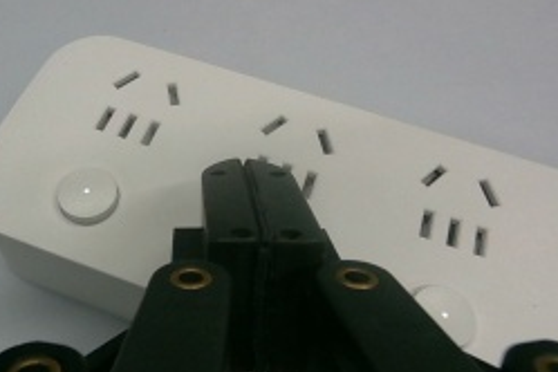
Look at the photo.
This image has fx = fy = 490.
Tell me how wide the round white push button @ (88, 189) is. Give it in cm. That'd be about 1.5 centimeters.
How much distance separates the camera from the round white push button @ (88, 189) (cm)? I'd say 12.1 centimeters.
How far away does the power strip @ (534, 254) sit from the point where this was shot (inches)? Roughly 4.6 inches from the viewpoint.
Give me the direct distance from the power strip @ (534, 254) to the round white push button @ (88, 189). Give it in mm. approx 110 millimeters
